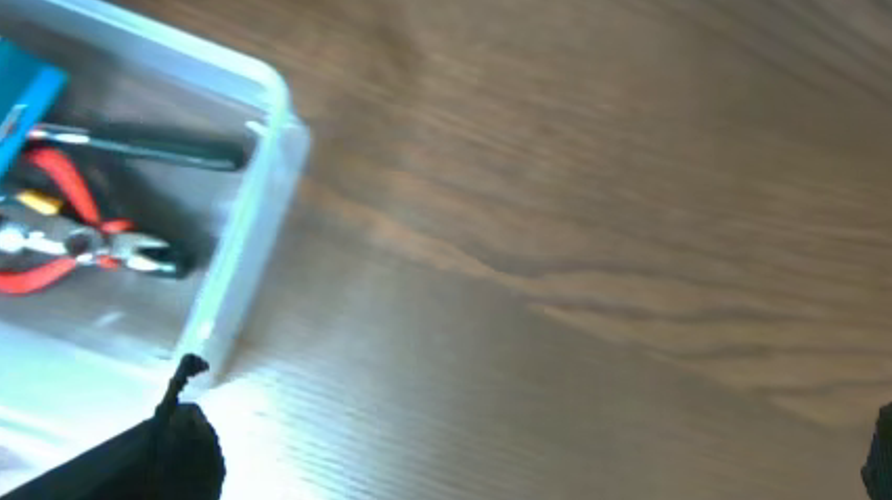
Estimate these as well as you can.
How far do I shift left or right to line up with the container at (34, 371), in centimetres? left 28.0 centimetres
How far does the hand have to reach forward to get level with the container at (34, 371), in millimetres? 227 millimetres
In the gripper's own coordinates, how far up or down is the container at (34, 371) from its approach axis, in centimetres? down 16.4 centimetres
